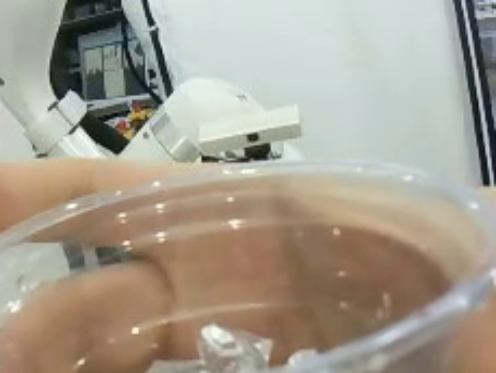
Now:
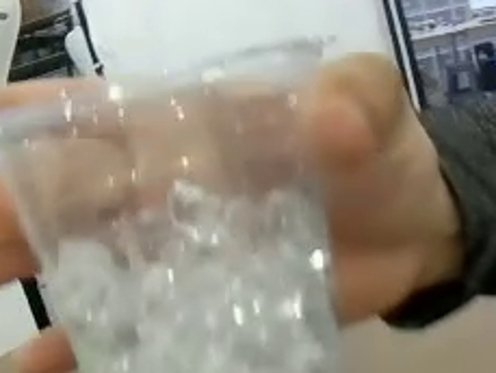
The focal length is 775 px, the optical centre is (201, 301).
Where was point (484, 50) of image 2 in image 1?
out of view
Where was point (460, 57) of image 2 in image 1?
out of view
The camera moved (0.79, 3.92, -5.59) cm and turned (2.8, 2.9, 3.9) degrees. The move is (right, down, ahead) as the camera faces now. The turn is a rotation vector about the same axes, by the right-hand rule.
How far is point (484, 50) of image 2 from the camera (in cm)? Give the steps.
In image 1: out of view, so can't triangulate
Depth ≈ 570.0 cm
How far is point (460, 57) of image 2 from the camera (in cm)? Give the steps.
In image 1: out of view, so can't triangulate
Depth ≈ 571.4 cm
